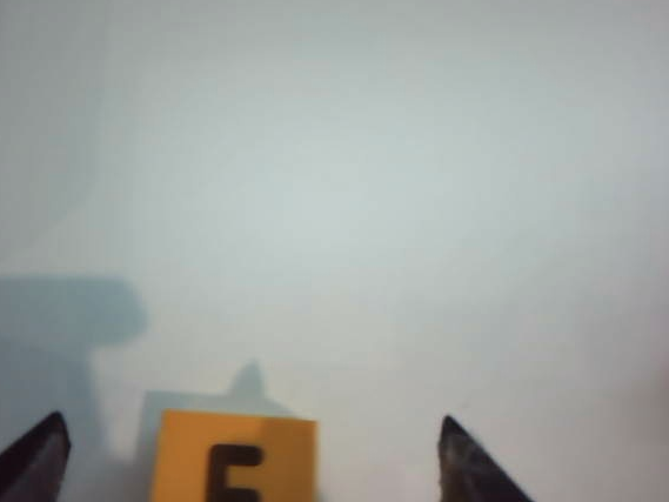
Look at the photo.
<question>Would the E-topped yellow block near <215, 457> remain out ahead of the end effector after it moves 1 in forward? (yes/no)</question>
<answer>yes</answer>
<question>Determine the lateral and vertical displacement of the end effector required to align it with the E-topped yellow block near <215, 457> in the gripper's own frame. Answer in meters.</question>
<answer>left by 0.019, down by 0.068</answer>
